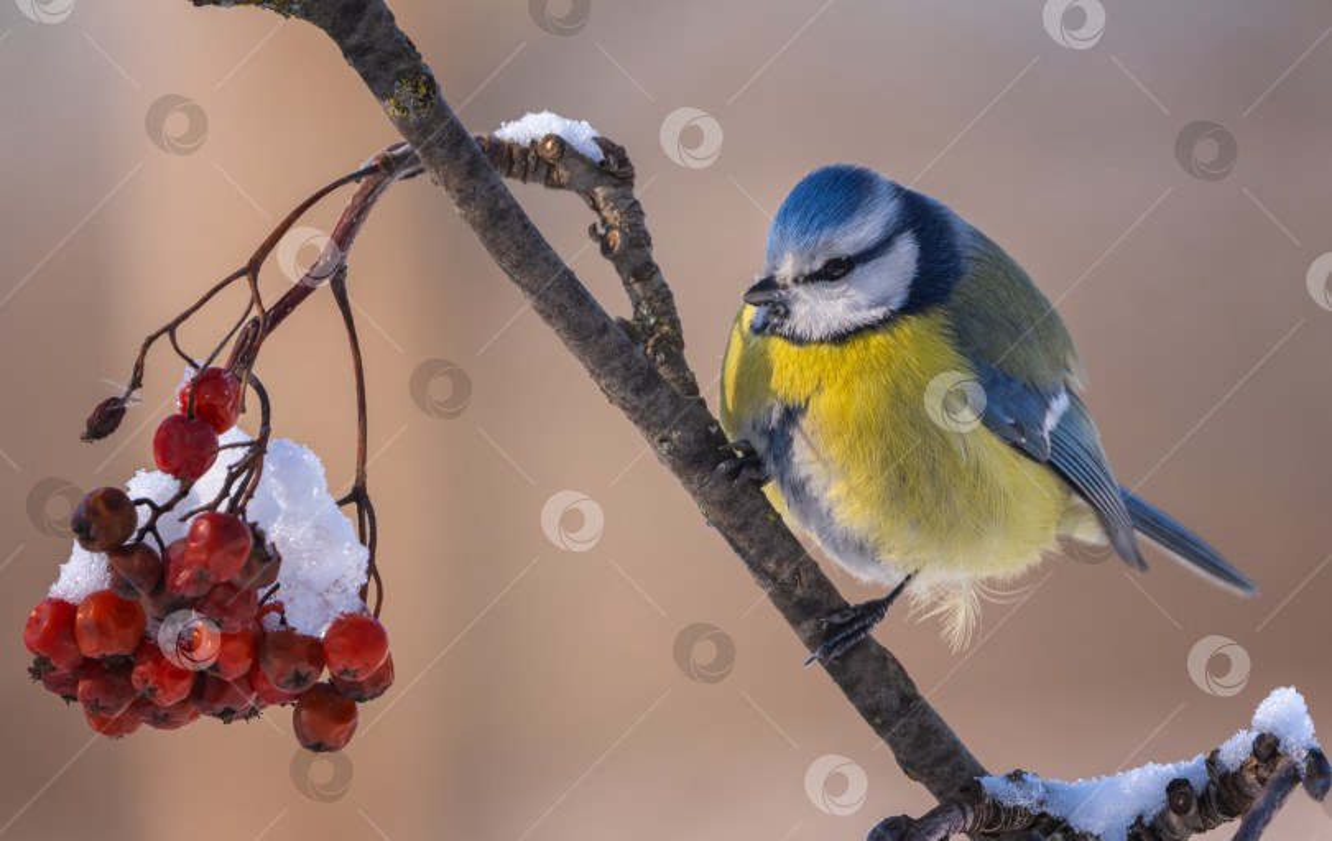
Q1. please estimate depth for the small twig seen at (362, 445)
(Unit: mm)
A1. 268 millimeters

Q2. please estimate depth for the cluster of red berries seen at (198, 613)
(Unit: mm)
A2. 253 millimeters

Q3. please estimate depth for pixel (303, 547)
(Unit: mm)
A3. 259 millimeters

Q4. please estimate depth for pixel (900, 438)
(Unit: mm)
A4. 383 millimeters

Q5. please estimate depth for pixel (380, 48)
(Unit: mm)
A5. 248 millimeters

